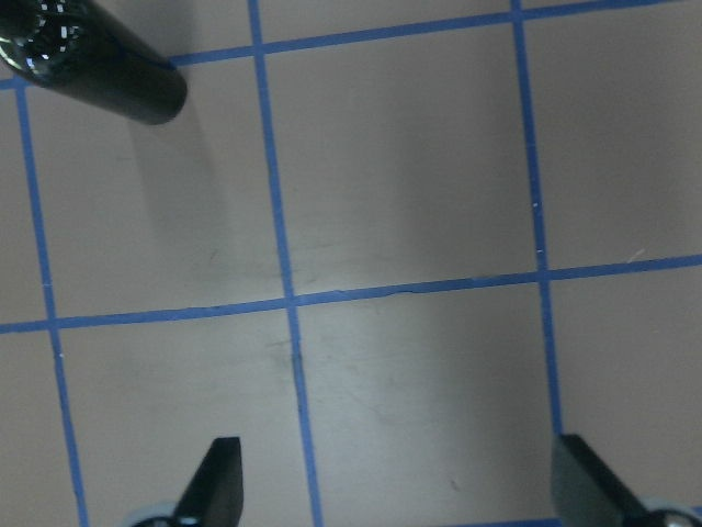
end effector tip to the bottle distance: 323 mm
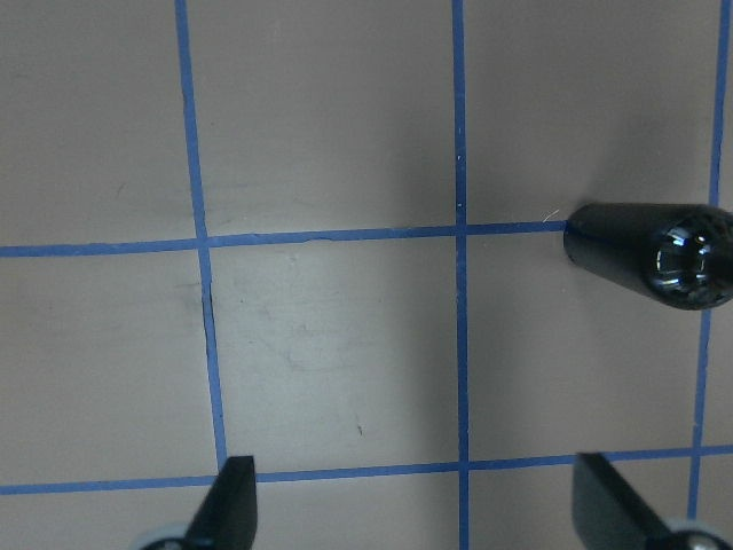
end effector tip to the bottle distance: 267 mm
